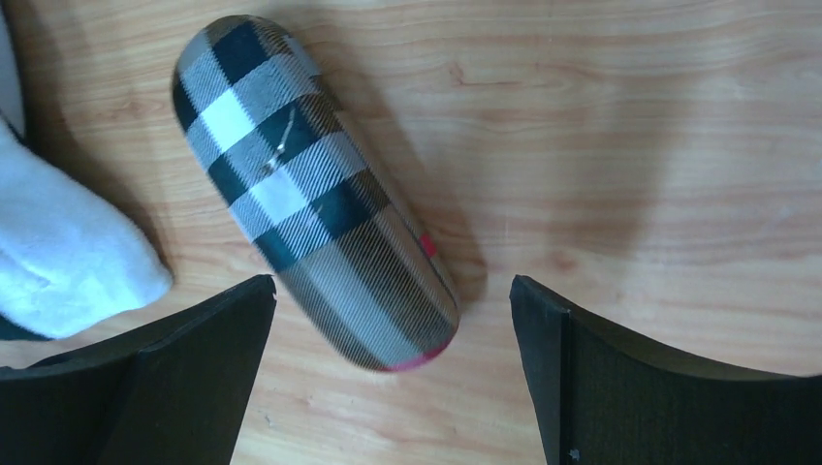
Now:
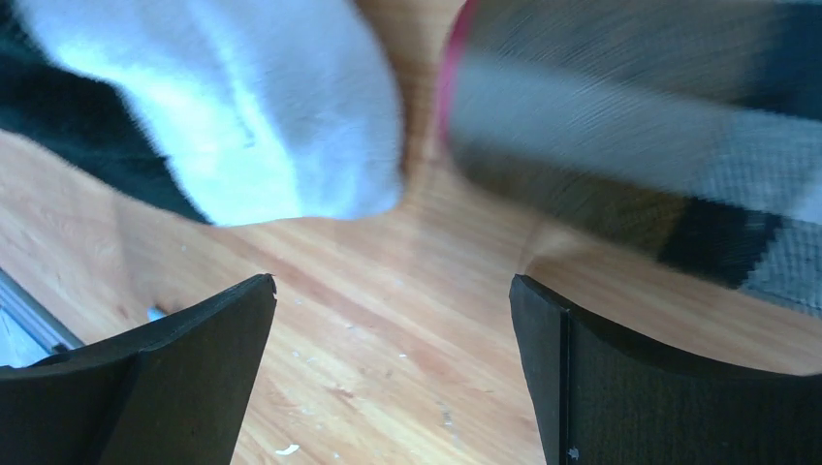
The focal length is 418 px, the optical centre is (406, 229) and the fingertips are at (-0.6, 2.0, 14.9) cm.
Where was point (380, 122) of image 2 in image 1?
[126, 246]
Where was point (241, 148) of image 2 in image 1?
[41, 288]
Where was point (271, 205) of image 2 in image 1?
[84, 315]
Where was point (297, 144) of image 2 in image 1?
[76, 276]
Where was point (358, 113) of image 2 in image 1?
[107, 247]
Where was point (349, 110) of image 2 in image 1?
[100, 247]
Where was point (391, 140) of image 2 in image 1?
[139, 254]
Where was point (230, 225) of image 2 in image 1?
[68, 335]
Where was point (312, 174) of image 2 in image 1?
[97, 289]
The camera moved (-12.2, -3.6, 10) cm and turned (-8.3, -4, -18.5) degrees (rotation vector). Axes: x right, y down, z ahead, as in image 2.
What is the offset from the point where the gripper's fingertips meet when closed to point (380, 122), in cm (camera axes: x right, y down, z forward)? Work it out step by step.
In image 1: (126, 246)
Lens distortion: small
With the camera's turn undone = (126, 246) rotated by (8.3, 4, 18.5) degrees = (179, 103)
Parallax in x = 179 - 380 = -201 px
Pixels from centre = 179 - 406 = -227 px
Depth = (focal length · move right - pixels from centre · move ahead) / parallax = (418 · (-12.2) - (-227) · 10) / (-201) = (-5099.6 - (-2270)) / (-201) = -2829.6 / (-201) = 14.1 cm
Right of the camera = (x - centre x) · depth / focal length = (380 - 406) · 14.1 / 418 = -0.9 cm
Down from the camera = (y - centre y) · depth / focal length = (122 - 229) · 14.1 / 418 = -3.6 cm
Offset = (right, down, depth) - fingertips = (-0.9, -3.6, 14.1) - (-0.6, 2.0, 14.9) = (-0.3, -5.6, -0.8) cm
Between the fingers? no
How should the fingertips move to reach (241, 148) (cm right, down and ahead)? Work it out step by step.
In image 1: (41, 288)
Lens distortion: small
With the camera's turn undone = (41, 288) rotated by (8.3, 4, 18.5) degrees = (96, 118)
Parallax in x = 96 - 241 = -145 px
Pixels from centre = 96 - 406 = -310 px
Depth = (focal length · move right - pixels from centre · move ahead) / parallax = (418 · (-12.2) - (-310) · 10) / (-145) = (-5099.6 - (-3100)) / (-145) = -1999.6 / (-145) = 13.8 cm
Right of the camera = (x - centre x) · depth / focal length = (241 - 406) · 13.8 / 418 = -5.4 cm
Down from the camera = (y - centre y) · depth / focal length = (148 - 229) · 13.8 / 418 = -2.7 cm
Offset = (right, down, depth) - fingertips = (-5.4, -2.7, 13.8) - (-0.6, 2.0, 14.9) = (-4.8, -4.7, -1.1) cm
Between the fingers? no
